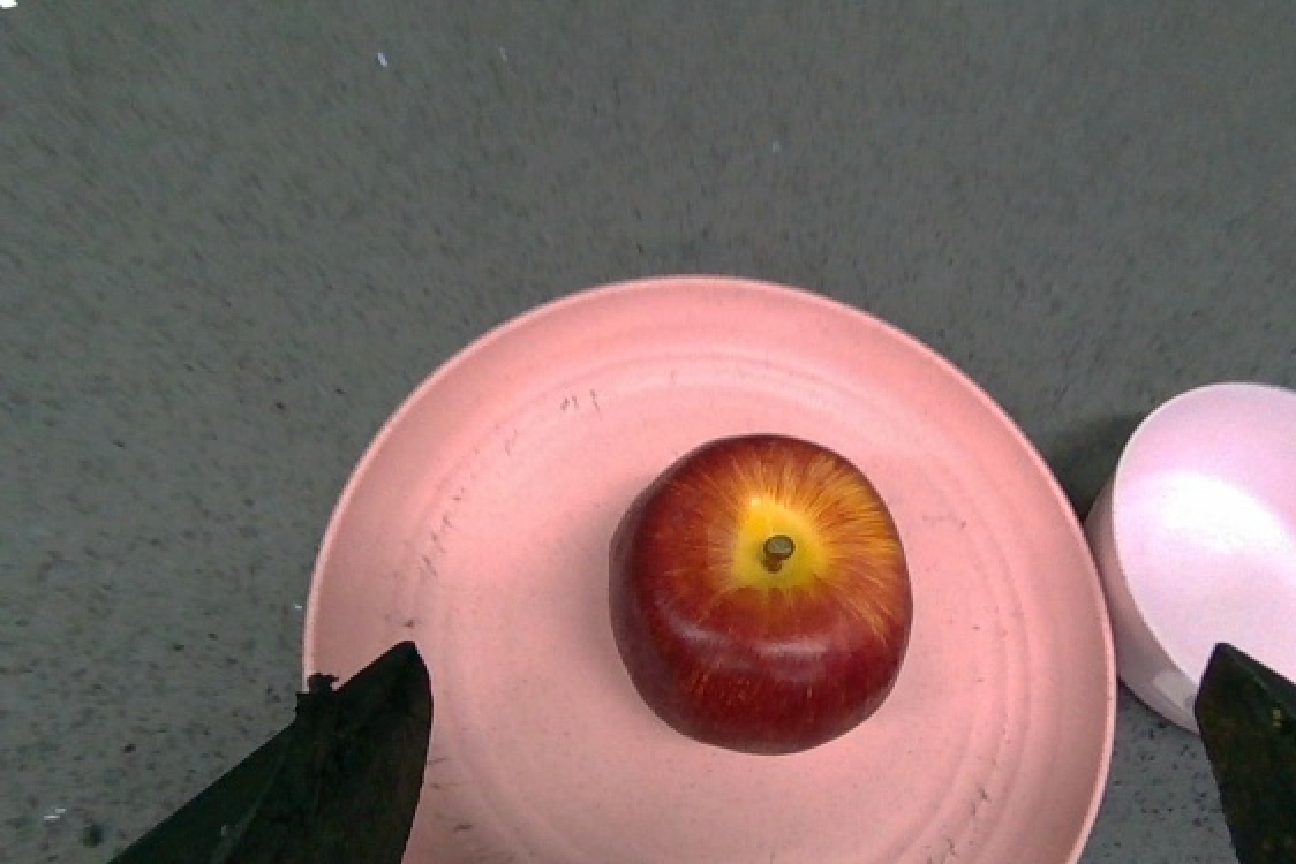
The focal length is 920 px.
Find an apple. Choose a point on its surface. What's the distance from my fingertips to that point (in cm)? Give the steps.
Where the fingertips would meet: pixel (812, 676), depth ≈ 10.2 cm
Apple: pixel (757, 588), depth ≈ 20.9 cm
Ahead = object depth - fingertip depth = 20.9 - 10.2 = 10.7 cm
Right of the fingertips ≈ -0.1 cm
Down from the fingertips ≈ 0.0 cm
Total distance = √(ahead² + right² + down²) = √(10.7² + (-0.1)² + 0.0²) = 10.7 cm
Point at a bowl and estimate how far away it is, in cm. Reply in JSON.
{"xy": [1260, 524], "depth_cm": 32.3}
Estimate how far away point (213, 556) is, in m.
0.268
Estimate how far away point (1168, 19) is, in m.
0.460
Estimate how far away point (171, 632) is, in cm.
25.7
